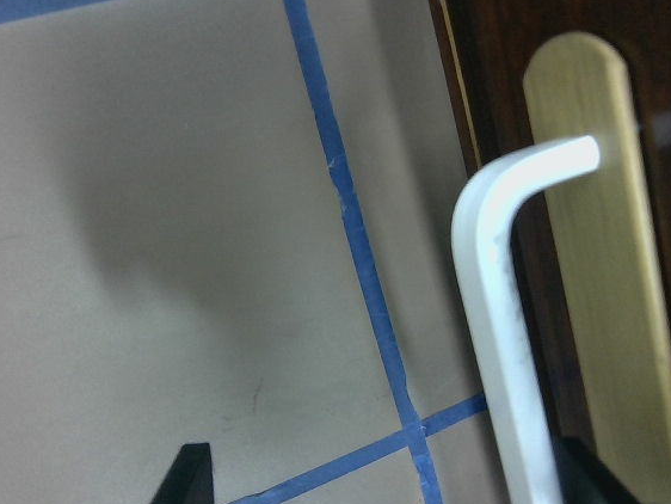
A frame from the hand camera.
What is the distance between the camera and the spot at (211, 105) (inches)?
Around 9.7 in.
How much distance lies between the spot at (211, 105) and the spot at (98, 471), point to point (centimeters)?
My estimate is 17.3 cm.
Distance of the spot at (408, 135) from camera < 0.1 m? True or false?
false
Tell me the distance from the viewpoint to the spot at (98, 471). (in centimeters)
25.1 cm, roughly.
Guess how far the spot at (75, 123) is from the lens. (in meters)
It's roughly 0.232 m from the lens.
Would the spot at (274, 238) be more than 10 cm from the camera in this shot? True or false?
true
